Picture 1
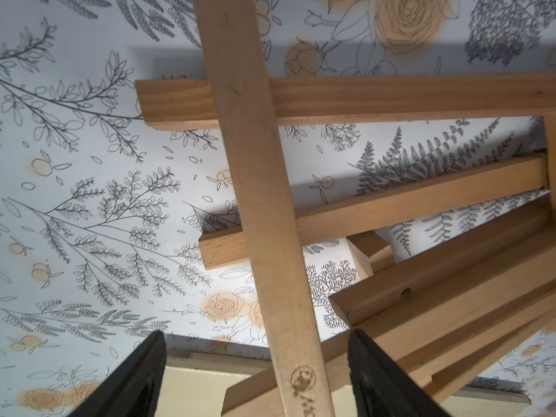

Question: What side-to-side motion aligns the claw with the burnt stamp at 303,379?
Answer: 1.9cm to the right.

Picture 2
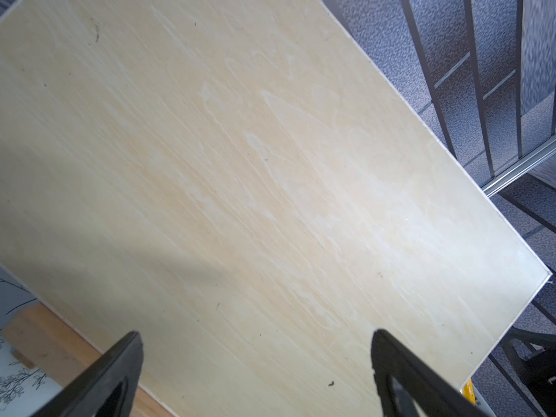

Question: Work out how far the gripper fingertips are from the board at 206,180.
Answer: Approx. 10.5cm.

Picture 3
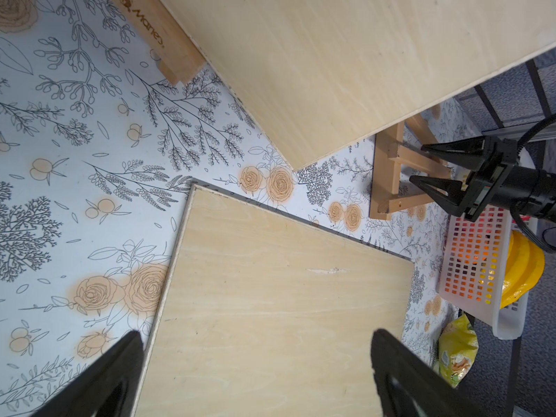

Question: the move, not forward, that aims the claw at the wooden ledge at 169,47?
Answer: 5.9cm to the left, 10.7cm up.

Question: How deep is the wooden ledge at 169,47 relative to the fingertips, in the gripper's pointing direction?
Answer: Approx. 12.9cm.

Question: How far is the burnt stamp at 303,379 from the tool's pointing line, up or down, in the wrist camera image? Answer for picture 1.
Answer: 1.0cm down.

